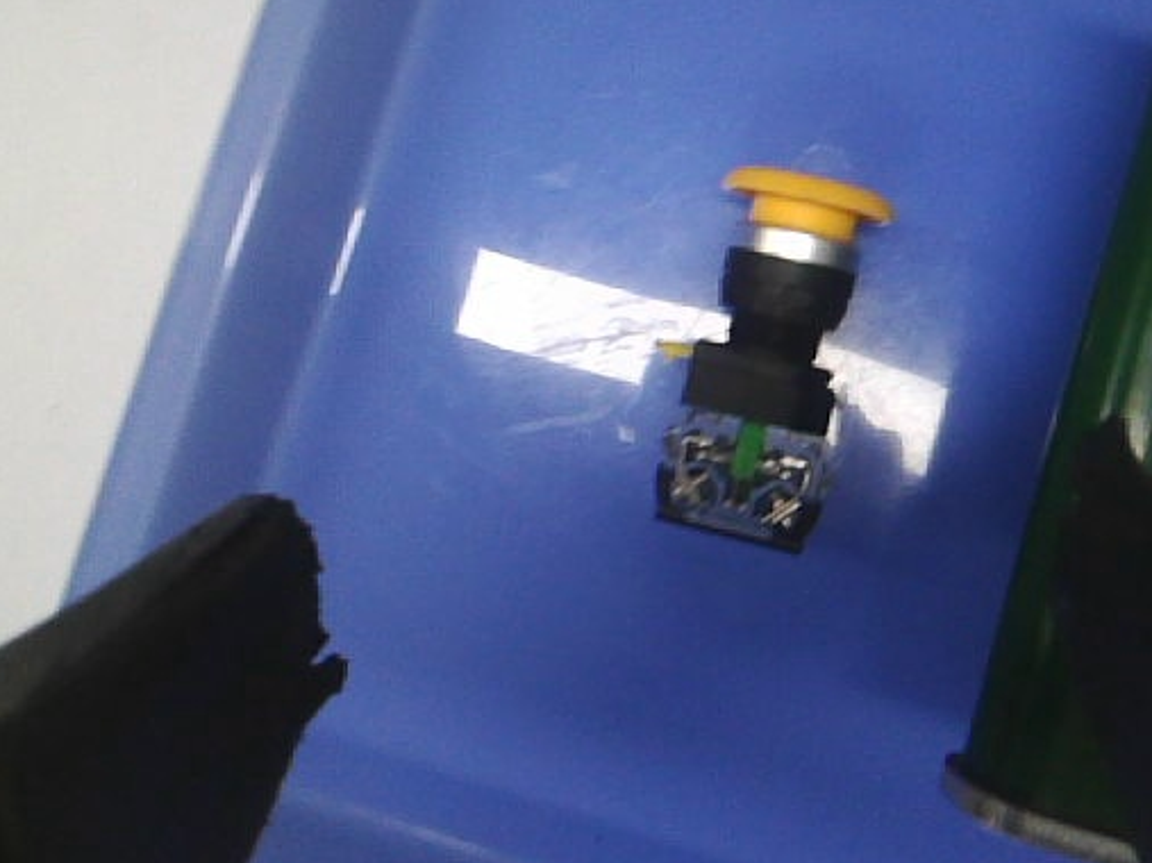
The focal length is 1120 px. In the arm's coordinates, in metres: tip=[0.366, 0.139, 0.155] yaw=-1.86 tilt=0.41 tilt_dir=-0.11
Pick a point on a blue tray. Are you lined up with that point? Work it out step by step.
Blue tray: pixel (541, 19)
Spot straight below the gripper: (707, 493)
Error right in the picture ≈ -0.045 m
Error up in the picture ≈ 0.109 m
Picture right, in the arm's axes = (cos(yaw), sin(yaw)) = (cos(-1.86), sin(-1.86)) = (-0.285, -0.958)
Picture up, in the arm's axes = (-sin(yaw), cos(yaw)) = (0.958, -0.285)
Move = error right × picture right + error up × picture up = -0.045 × (-0.285, -0.958) + 0.109 × (0.958, -0.285) = (0.117, 0.012) m
New position = tip + move = (0.366, 0.139) + (0.117, 0.012) = (0.483, 0.151) m
Distance to move = √(0.117² + 0.012²) = 0.118 m
Lined up (within 0.02 m)? 0.118 ≥ 0.02, so no
